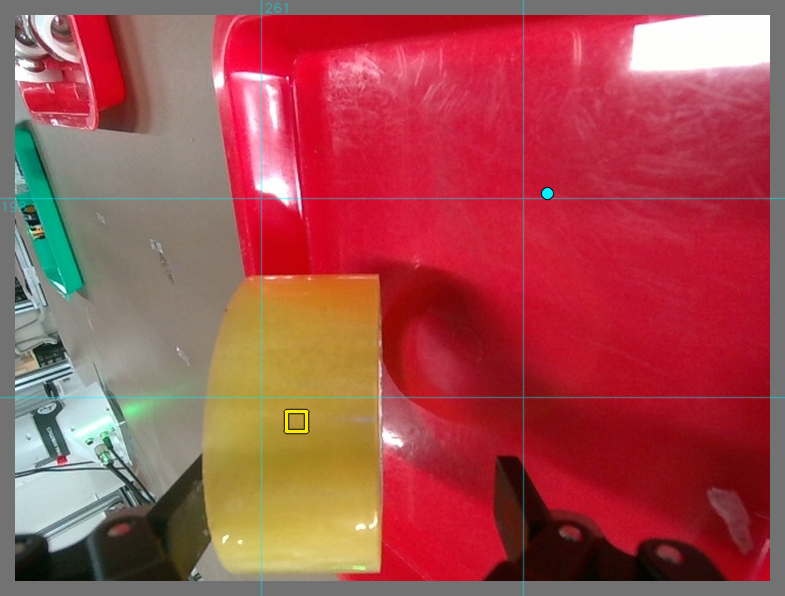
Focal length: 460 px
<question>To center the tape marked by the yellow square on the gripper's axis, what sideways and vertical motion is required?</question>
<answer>left by 0.016 metres / up by 0.033 metres</answer>
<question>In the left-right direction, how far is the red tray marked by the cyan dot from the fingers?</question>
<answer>right by 0.058 metres</answer>
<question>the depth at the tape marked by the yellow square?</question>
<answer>approximately 0.120 metres</answer>
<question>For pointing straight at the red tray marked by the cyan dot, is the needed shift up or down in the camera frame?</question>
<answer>up</answer>
